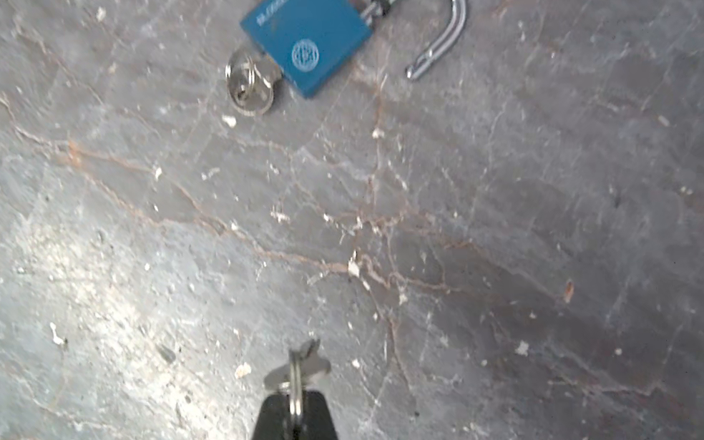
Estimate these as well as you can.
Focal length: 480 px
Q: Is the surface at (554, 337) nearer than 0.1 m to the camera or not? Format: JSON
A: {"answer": false}
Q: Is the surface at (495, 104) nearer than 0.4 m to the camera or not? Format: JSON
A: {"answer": true}
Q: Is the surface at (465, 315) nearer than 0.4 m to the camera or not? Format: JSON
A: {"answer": true}
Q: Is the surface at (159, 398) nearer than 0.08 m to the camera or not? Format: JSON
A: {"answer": false}
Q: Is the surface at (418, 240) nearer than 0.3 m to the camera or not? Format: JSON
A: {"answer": true}
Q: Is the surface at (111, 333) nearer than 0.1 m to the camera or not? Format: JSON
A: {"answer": false}
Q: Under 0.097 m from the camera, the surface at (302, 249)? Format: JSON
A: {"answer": false}
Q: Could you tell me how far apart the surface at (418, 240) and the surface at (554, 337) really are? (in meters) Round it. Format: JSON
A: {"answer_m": 0.06}
